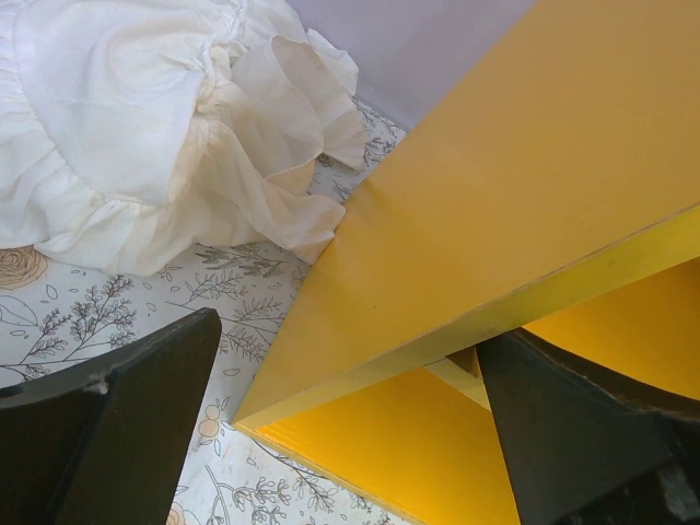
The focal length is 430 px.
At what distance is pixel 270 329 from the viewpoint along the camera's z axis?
1.052ft

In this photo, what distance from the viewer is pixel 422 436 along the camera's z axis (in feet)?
1.113

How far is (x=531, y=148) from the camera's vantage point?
5.73 inches

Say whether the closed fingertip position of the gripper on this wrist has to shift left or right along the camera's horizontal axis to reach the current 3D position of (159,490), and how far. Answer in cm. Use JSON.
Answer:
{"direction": "left", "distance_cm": 4.6}

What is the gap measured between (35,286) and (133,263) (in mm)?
54

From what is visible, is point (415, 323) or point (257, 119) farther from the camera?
point (257, 119)

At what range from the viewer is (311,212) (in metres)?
0.348

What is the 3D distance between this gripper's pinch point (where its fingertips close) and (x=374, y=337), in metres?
0.020

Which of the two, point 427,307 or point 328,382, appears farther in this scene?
point 328,382

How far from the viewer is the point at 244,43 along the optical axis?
35.4 centimetres

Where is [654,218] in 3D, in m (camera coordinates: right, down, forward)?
(0.060, -0.010, 0.083)

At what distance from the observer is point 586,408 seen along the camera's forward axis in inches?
3.11

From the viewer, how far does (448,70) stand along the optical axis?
19.68 inches

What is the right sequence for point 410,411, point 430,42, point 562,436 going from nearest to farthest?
point 562,436
point 410,411
point 430,42

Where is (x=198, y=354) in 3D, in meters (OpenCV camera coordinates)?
(-0.049, 0.027, 0.134)

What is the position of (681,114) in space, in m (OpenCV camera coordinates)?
(0.074, -0.035, 0.095)

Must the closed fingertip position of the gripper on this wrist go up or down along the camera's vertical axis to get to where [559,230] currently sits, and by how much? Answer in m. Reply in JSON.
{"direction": "up", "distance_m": 0.028}

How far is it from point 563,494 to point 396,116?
1.719ft

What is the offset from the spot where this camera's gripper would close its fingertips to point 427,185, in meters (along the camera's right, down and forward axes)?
(0.042, -0.062, 0.073)

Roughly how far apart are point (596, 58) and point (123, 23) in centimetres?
26.8

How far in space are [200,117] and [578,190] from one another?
0.809ft

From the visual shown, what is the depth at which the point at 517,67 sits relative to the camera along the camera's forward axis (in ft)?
0.694

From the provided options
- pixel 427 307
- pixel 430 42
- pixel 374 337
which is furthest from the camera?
pixel 430 42

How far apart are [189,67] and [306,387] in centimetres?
21.5

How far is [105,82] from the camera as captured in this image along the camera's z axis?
0.228 metres

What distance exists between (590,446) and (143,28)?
0.320 metres

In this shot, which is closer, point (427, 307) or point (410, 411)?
point (427, 307)
